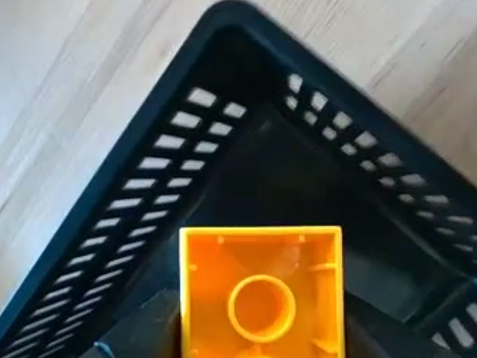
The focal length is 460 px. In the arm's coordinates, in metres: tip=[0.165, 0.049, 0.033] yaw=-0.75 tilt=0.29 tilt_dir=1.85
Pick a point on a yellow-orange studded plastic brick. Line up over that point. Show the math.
Yellow-orange studded plastic brick: pixel (260, 272)
Going straight down, the gripper lands at: (257, 312)
Gap right in the image ≈ 0.003 m
Gap up in the image ≈ 0.013 m
Image right, in the arm's axes = (cos(yaw), sin(yaw)) = (cos(-0.75), sin(-0.75)) = (0.732, -0.682)
Image up, in the arm's axes = (-sin(yaw), cos(yaw)) = (0.682, 0.732)
Move = gap right × image right + gap up × image up = 0.003 × (0.732, -0.682) + 0.013 × (0.682, 0.732) = (0.011, 0.007) m
Target = tip + move = (0.165, 0.049) + (0.011, 0.007) = (0.176, 0.056) m
Length of the move = √(0.011² + 0.007²) = 0.013 m
Lined up to begin with (within 0.02 m)? 0.013 < 0.02, so yes
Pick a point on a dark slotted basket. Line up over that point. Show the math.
Dark slotted basket: pixel (257, 147)
Going straight down, the gripper lands at: (257, 312)
Gap right in the image ≈ -0.009 m
Gap up in the image ≈ 0.037 m
Image right, in the arm's axes = (cos(yaw), sin(yaw)) = (cos(-0.75), sin(-0.75)) = (0.732, -0.682)
Image up, in the arm's axes = (-sin(yaw), cos(yaw)) = (0.682, 0.732)
Move = gap right × image right + gap up × image up = -0.009 × (0.732, -0.682) + 0.037 × (0.682, 0.732) = (0.019, 0.033) m
Target = tip + move = (0.165, 0.049) + (0.019, 0.033) = (0.184, 0.082) m
Length of the move = √(0.019² + 0.033²) = 0.038 m
Lined up to begin with (within 0.02 m)? 0.038 ≥ 0.02, so no
